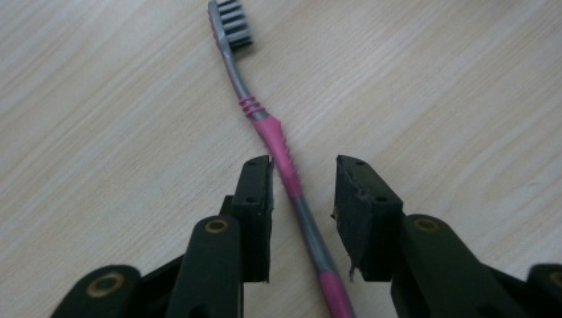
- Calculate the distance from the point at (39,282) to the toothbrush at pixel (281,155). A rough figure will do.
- 0.14 meters
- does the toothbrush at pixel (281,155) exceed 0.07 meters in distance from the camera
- yes
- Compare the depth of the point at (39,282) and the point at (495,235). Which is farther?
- the point at (39,282)
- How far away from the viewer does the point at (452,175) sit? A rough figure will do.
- 0.12 meters
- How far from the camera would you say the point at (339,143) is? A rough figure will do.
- 0.13 meters
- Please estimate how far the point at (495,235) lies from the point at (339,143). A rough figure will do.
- 0.07 meters
